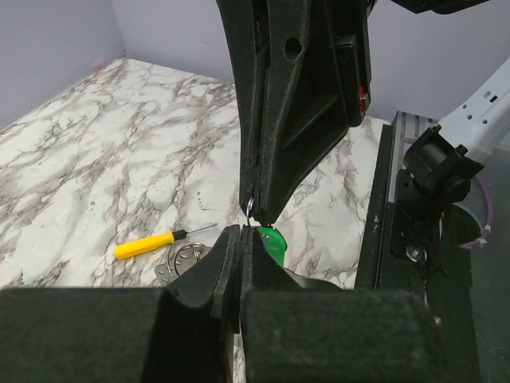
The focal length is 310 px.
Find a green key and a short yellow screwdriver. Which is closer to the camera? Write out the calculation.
Green key: pixel (275, 242), depth ~ 16.2 cm
Short yellow screwdriver: pixel (135, 247), depth ~ 42.8 cm
Compare the depths: 16.2 < 42.8
Answer: green key
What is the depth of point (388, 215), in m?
0.51
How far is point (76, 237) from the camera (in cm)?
45.0
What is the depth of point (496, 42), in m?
0.57
